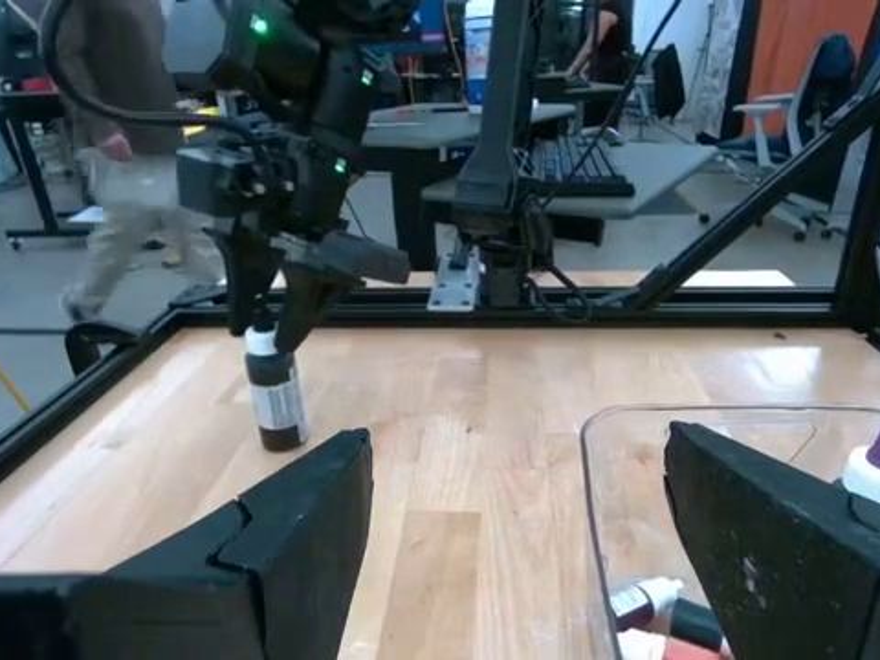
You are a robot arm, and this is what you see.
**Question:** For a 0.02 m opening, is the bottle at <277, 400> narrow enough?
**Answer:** No.

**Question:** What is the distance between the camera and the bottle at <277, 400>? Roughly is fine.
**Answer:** 43 cm.

